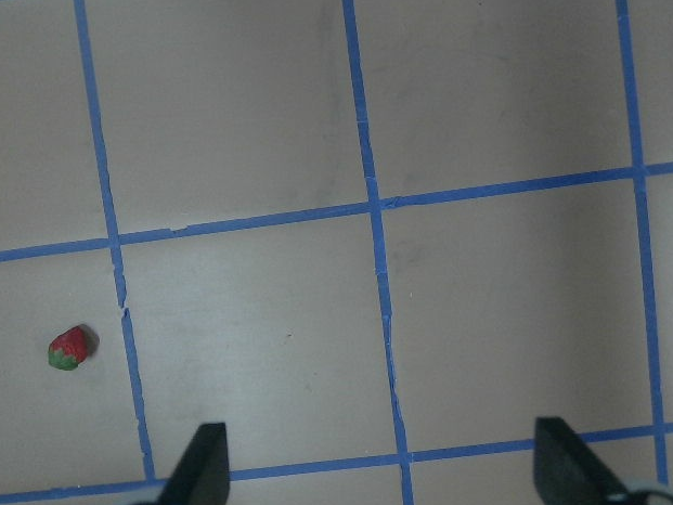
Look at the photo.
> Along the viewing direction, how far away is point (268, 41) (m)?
From the viewpoint of this photo, point (268, 41) is 0.448 meters away.
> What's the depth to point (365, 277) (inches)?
Looking through the camera, point (365, 277) is about 18.2 inches away.
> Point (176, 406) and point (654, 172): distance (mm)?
Point (654, 172) lies at a distance from point (176, 406) of about 486 millimeters.
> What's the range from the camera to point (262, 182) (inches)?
The estimated depth of point (262, 182) from the camera is 18.1 inches.
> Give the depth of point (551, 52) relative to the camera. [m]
Looking through the camera, point (551, 52) is about 0.439 meters away.
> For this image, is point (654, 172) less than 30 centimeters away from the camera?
no
